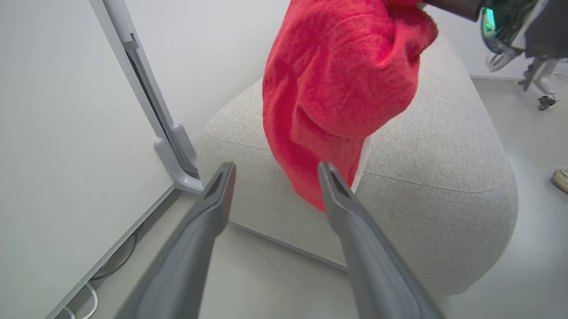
3D distance between the surface at (487,285) and the surface at (257,265) (inches) ... 20.2
the surface at (119,234) depth from viewpoint (inches) ... 21.5
the surface at (125,104) distance from viewpoint (inches) ... 20.2
